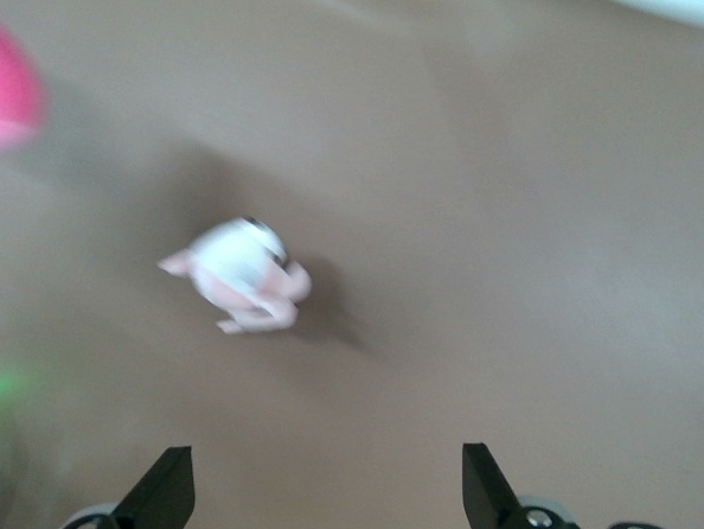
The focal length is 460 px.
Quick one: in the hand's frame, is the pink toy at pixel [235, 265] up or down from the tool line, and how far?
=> 4.0 centimetres up.
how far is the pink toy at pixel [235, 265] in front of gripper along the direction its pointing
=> 37.2 centimetres forward.
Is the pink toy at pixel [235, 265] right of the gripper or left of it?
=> Left!
